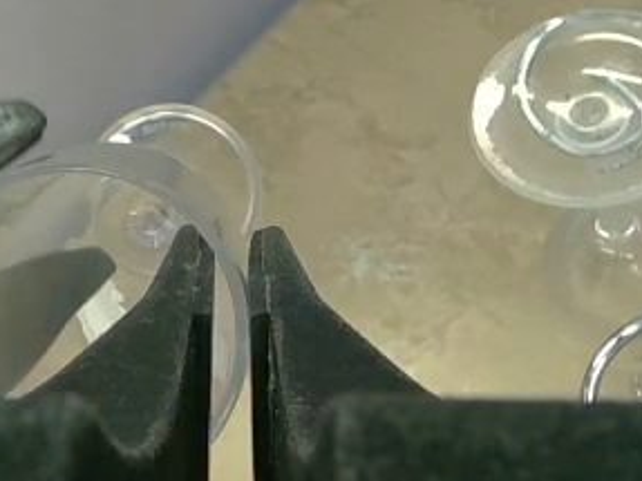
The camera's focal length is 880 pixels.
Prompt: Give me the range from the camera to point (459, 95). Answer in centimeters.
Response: ~72 cm

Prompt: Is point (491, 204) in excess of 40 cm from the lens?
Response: yes

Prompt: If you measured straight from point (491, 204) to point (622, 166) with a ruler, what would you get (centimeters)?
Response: ~41 cm

